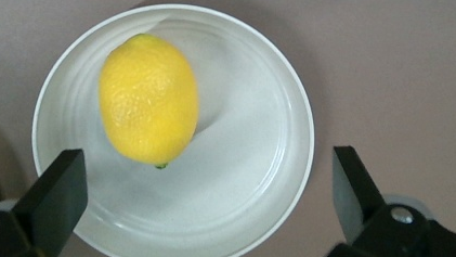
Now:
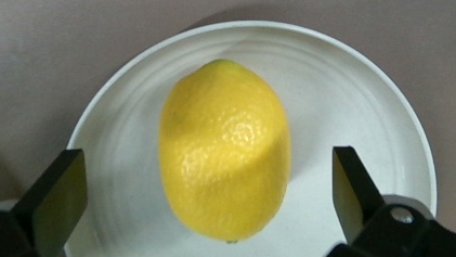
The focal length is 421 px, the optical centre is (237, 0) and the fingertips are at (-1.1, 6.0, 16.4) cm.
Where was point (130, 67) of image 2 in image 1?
[77, 44]
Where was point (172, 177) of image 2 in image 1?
[107, 119]
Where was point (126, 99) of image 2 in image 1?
[78, 69]
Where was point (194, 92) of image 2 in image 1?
[118, 57]
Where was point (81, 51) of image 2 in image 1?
[45, 35]
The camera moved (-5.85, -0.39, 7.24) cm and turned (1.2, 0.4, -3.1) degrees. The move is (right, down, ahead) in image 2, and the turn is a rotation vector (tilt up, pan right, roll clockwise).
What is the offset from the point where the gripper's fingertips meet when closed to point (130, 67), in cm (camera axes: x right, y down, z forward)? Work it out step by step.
In image 1: (77, 44)
Lens distortion: small
Corrected for the turn = (77, 44) rotated by (-1.2, -0.4, 3.1) degrees = (71, 44)
Parallax in x = 71 − 130 = -59 px
Pixels from centre = 71 − 237 = -166 px
Depth = (focal length × move right − pixels from centre × move ahead) / parallax = (421 × (-5.85) − (-166) × 7.24) / (-59) = (-2462.85 − (-1201.84)) / (-59) = -1261.01 / (-59) = 21.4 cm
Right of the camera = (x − centre x) × depth / focal length = (130 − 237) × 21.4 / 421 = -5.4 cm
Down from the camera = (y − centre y) × depth / focal length = (67 − 0) × 21.4 / 421 = 3.4 cm
Offset = (right, down, depth) − fingertips = (-5.4, 3.4, 21.4) − (-1.1, 6.0, 16.4) = (-4.3, -2.6, 5.0) cm
Would the fingertips close on that exact spot? no
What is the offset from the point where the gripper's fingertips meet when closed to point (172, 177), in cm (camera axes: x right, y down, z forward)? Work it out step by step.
In image 1: (107, 119)
Lens distortion: small
Corrected for the turn = (107, 119) rotated by (-1.2, -0.4, 3.1) degrees = (96, 121)
Parallax in x = 96 − 172 = -76 px
Pixels from centre = 96 − 237 = -141 px
Depth = (focal length × move right − pixels from centre × move ahead) / parallax = (421 × (-5.85) − (-141) × 7.24) / (-76) = (-2462.85 − (-1020.84)) / (-76) = -1442.01 / (-76) = 19.0 cm
Right of the camera = (x − centre x) × depth / focal length = (172 − 237) × 19.0 / 421 = -2.9 cm
Down from the camera = (y − centre y) × depth / focal length = (177 − 0) × 19.0 / 421 = 8.0 cm
Offset = (right, down, depth) − fingertips = (-2.9, 8.0, 19.0) − (-1.1, 6.0, 16.4) = (-1.8, 2.0, 2.6) cm
Would the fingertips close on that exact spot? no
